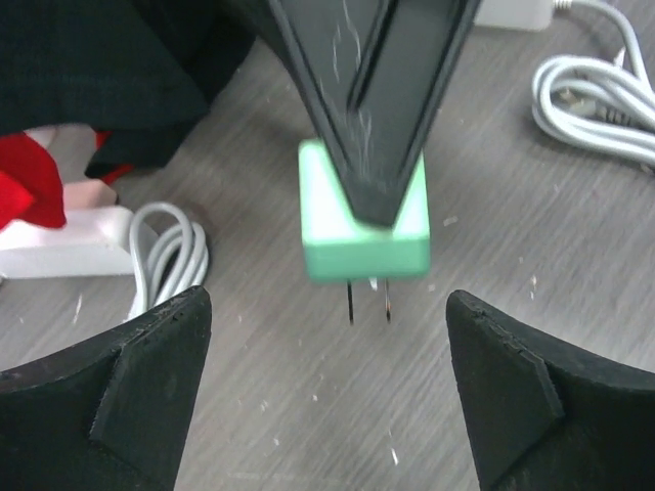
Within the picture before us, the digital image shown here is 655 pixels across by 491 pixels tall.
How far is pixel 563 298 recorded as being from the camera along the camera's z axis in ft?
0.830

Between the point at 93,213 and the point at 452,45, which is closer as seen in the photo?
the point at 452,45

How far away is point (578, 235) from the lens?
26.6 centimetres

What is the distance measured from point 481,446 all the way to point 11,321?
39.6cm

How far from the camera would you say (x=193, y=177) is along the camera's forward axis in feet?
1.246

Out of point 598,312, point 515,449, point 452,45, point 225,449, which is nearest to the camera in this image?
point 515,449

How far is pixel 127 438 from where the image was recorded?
0.295 ft

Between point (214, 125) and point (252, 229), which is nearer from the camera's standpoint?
point (252, 229)

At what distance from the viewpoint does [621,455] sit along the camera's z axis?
60 millimetres

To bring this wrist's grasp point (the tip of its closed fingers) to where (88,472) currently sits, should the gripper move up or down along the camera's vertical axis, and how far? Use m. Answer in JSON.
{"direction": "down", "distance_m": 0.020}

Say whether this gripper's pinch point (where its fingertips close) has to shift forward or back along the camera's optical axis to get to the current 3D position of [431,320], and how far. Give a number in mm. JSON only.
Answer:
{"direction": "forward", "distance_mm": 120}

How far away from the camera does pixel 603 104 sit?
0.271 m

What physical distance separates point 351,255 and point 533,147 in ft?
0.726

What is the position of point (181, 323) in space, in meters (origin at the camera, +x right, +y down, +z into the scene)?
(-0.040, 0.021, 0.121)

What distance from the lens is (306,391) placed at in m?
0.273

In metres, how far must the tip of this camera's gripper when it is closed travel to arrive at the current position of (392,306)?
0.139

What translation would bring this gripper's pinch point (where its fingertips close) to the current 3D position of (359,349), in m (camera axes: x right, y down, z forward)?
(0.020, 0.046, 0.126)

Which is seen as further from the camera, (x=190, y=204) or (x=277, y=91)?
(x=277, y=91)

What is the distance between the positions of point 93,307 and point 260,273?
0.471 ft

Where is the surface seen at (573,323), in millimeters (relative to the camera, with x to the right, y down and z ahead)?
(139, 44, 245)

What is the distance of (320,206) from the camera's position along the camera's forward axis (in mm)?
138

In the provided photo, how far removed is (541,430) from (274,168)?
30.5 cm

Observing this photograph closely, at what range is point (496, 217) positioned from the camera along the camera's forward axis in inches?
11.25

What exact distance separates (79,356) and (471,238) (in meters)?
0.245

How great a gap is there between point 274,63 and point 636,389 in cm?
41.0

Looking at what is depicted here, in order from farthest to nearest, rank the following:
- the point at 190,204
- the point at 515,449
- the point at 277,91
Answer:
the point at 277,91 → the point at 190,204 → the point at 515,449

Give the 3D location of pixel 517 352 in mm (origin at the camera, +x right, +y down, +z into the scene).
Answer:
(40, 23, 92)
